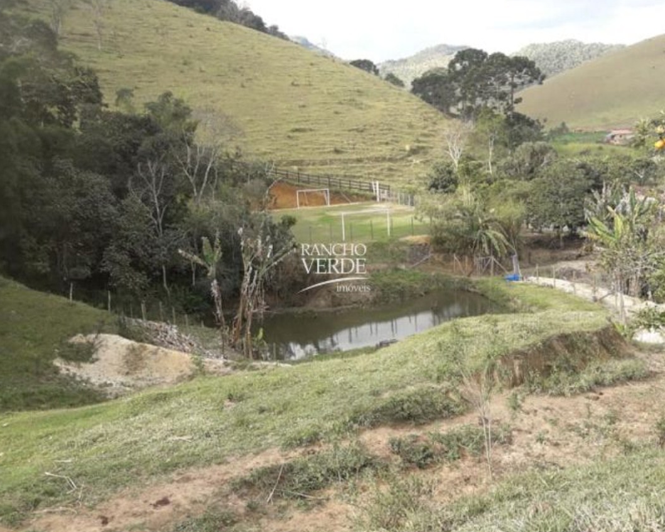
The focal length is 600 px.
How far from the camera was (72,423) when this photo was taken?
10.8m

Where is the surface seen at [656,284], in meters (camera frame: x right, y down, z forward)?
(3.02, 0.18, 5.62)

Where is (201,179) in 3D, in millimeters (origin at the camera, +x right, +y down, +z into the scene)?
(-6348, -4183, 29426)

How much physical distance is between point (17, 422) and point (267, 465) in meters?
5.98

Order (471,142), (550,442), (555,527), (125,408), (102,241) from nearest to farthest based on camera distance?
1. (555,527)
2. (550,442)
3. (125,408)
4. (102,241)
5. (471,142)

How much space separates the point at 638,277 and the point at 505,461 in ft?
47.5

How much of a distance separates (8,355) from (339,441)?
975 centimetres

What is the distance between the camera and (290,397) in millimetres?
10629

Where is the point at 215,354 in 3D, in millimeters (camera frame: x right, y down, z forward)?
(-3567, 2706, 18460)

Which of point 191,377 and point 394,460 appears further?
point 191,377

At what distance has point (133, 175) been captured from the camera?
82.3ft

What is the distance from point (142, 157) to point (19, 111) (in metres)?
5.24

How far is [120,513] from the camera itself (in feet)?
23.3

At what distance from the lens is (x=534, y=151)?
4105 centimetres

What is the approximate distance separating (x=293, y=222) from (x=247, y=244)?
30.2 feet

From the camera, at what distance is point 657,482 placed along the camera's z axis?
522 cm

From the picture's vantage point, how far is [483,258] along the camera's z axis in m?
28.8

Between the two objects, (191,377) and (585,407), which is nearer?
(585,407)

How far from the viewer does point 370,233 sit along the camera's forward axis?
105ft

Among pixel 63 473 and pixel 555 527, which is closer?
pixel 555 527

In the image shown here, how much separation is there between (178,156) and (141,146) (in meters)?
2.04

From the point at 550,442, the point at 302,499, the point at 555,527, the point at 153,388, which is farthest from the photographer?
the point at 153,388

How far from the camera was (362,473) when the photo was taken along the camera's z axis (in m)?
8.03
